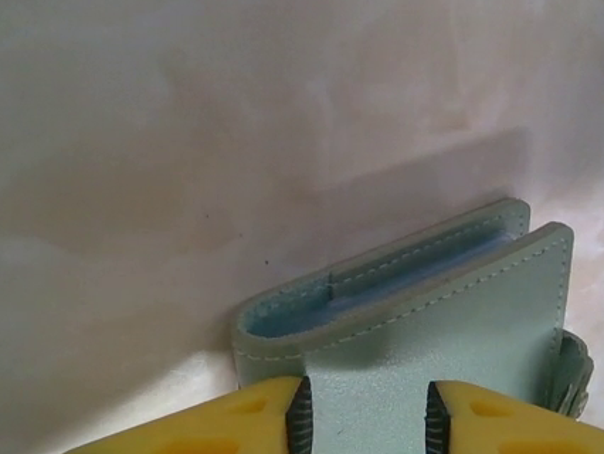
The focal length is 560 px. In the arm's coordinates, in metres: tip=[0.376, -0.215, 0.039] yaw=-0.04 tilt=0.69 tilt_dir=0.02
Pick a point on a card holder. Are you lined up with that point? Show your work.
Card holder: pixel (417, 311)
Spot straight below the gripper: (354, 391)
Gap right in the picture ≈ 0.013 m
Gap up in the picture ≈ 0.012 m
Picture right, in the arm's axes = (cos(yaw), sin(yaw)) = (cos(-0.04), sin(-0.04)) = (0.999, -0.040)
Picture up, in the arm's axes = (-sin(yaw), cos(yaw)) = (0.040, 0.999)
Move = gap right · picture right + gap up · picture up = 0.013 · (0.999, -0.040) + 0.012 · (0.040, 0.999) = (0.013, 0.011) m
New position = tip + move = (0.376, -0.215) + (0.013, 0.011) = (0.389, -0.204) m
Length of the move = √(0.013² + 0.011²) = 0.017 m
Lined up (within 0.02 m)? 0.017 < 0.02, so yes
